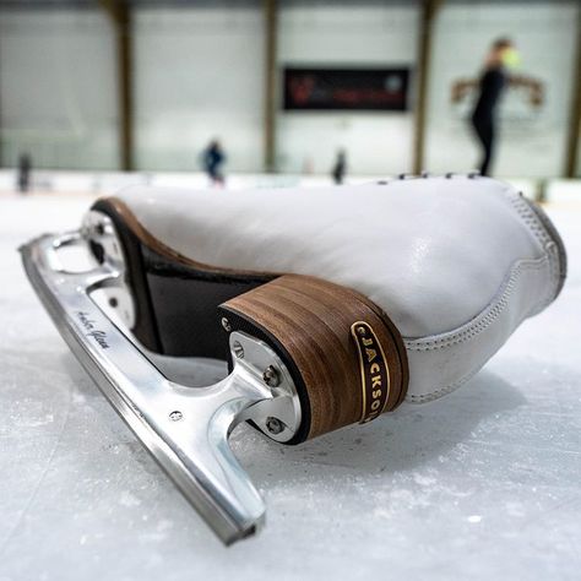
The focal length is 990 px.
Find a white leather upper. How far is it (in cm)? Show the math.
Pixel: (383, 254)
Endpoints: (118, 195), (555, 291)
Apparent size = √((555 - 118)² + (291 - 195)²) = 447 px
Physical size ≈ 23.6 cm
Depth = focal length × physical size / apparent size = 990 × 23.6 / 447 = 52.3 cm
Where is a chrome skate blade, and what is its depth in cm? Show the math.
Pixel: (162, 398)
Endpoints: (27, 244), (262, 524)
Apparent size = √((262 - 27)² + (524 - 244)²) = 366 px
Physical size ≈ 16.5 cm
Depth = focal length × physical size / apparent size = 990 × 16.5 / 366 = 44.6 cm
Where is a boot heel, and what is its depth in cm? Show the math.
Pixel: (326, 348)
Endpoints: (253, 289), (395, 407)
Apparent size = √((395 - 253)² + (407 - 289)²) = 185 px
Physical size ≈ 8.3 cm
Depth = focal length × physical size / apparent size = 990 × 8.3 / 185 = 44.4 cm
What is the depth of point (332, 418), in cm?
44.3
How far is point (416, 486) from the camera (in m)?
0.45
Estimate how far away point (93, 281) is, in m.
0.59
